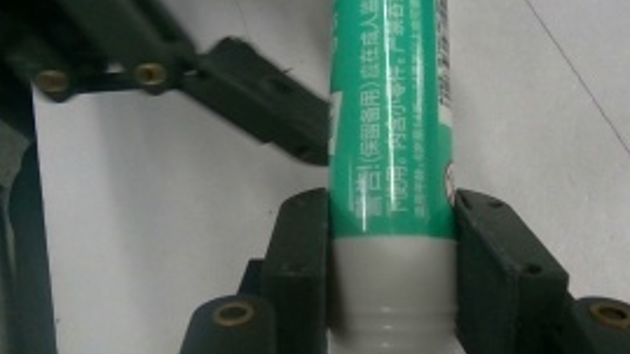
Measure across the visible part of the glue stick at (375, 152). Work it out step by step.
Actual size ≈ 1.9 cm
Edge pixels: (331, 152), (450, 152)
Size in pixels = 450 - 331 = 119 px
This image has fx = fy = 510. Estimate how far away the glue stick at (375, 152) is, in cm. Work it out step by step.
Depth = focal length * actual size / size in pixels = 510 * 1.9 / 119 = 8.1 cm
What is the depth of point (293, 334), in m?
0.069
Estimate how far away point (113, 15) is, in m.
0.106
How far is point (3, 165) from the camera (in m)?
1.547
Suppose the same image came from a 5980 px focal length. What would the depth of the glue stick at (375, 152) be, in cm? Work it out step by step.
Depth = focal length * actual size / size in pixels = 5980 * 1.9 / 119 = 95.5 cm
